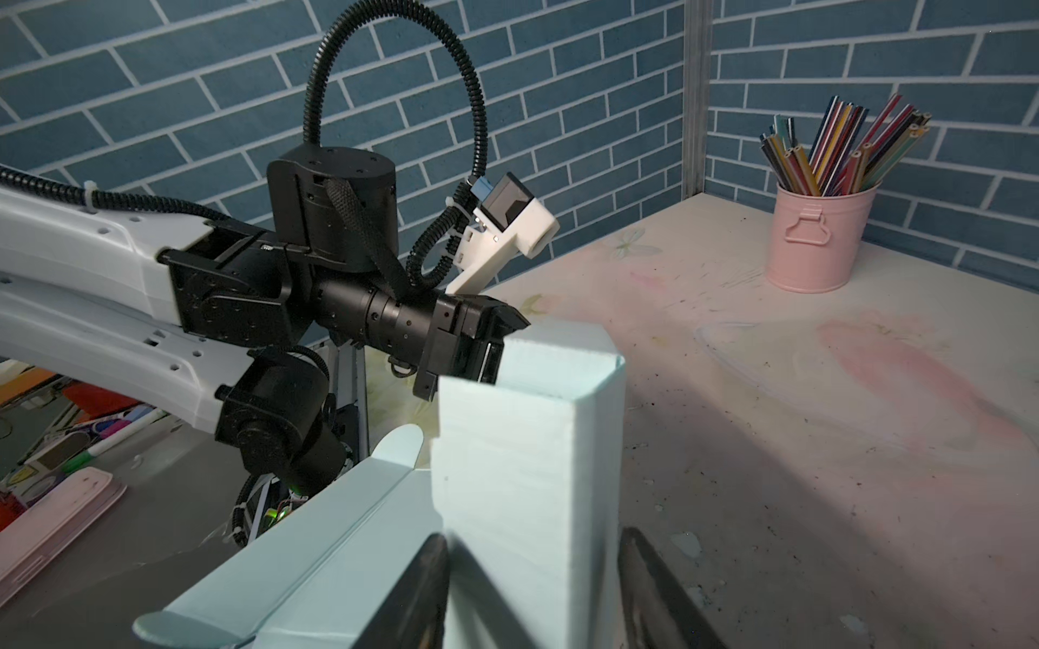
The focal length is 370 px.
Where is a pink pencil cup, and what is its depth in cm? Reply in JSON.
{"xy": [817, 226], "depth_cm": 41.5}
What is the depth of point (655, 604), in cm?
6.9
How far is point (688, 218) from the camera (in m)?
0.684
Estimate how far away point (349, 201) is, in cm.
21.5
